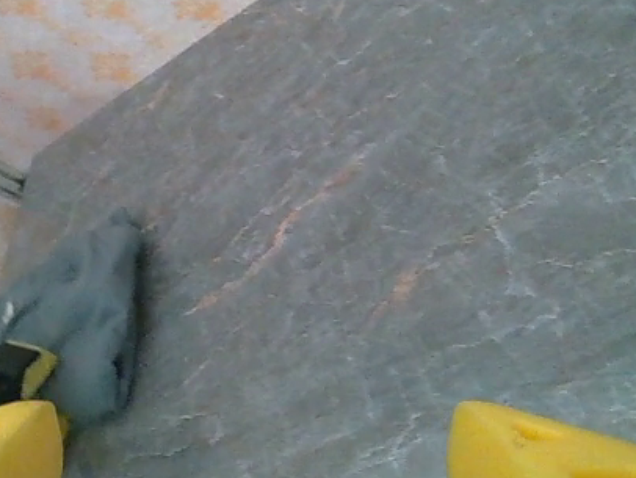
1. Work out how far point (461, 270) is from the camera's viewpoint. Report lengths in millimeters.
approx. 341 mm
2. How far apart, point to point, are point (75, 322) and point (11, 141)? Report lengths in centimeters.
approx. 41.1 cm
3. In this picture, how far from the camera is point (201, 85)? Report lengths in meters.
approx. 0.588 m
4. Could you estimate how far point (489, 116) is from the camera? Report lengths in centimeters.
approx. 36.7 cm
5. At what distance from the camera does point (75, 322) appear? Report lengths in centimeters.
approx. 48.6 cm
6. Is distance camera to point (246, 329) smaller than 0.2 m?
no
